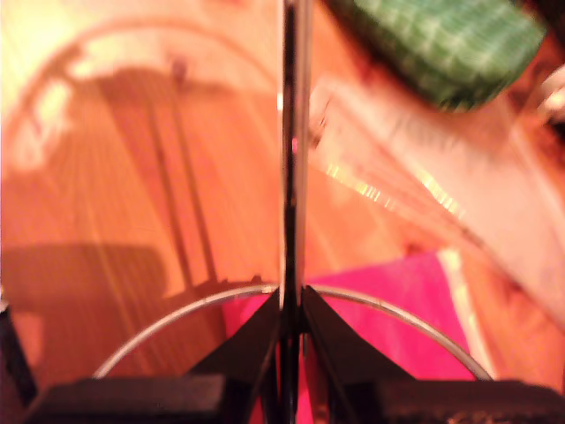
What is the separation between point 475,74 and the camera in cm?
29.6

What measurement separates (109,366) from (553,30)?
0.496 meters

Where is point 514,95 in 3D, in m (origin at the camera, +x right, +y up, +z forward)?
(0.210, 0.110, 0.373)

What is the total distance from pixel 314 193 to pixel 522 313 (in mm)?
177

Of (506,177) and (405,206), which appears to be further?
(506,177)

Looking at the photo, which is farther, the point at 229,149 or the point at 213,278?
the point at 229,149

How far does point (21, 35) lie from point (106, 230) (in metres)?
0.145

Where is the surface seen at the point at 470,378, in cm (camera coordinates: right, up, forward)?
(12.0, -10.8, 26.4)

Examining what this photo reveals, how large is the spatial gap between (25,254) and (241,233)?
0.391 ft

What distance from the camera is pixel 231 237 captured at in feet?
0.830

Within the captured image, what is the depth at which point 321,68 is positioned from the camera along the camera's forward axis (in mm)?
319

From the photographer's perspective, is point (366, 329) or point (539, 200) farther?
point (539, 200)

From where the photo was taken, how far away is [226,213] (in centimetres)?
25.7

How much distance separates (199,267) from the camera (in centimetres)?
24.1

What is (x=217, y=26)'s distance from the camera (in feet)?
1.002

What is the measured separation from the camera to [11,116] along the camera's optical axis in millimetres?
241

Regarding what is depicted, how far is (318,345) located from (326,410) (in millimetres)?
14

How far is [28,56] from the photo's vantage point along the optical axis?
0.841 ft

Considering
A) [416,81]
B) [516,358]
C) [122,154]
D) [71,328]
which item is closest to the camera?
[71,328]

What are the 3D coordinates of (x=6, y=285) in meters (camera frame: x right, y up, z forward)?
(-0.148, -0.038, 0.210)

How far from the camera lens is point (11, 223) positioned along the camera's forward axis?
22.1cm

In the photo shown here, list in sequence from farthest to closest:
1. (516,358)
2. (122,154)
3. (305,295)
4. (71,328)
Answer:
1. (516,358)
2. (122,154)
3. (71,328)
4. (305,295)

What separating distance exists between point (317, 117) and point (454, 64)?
10.7 cm
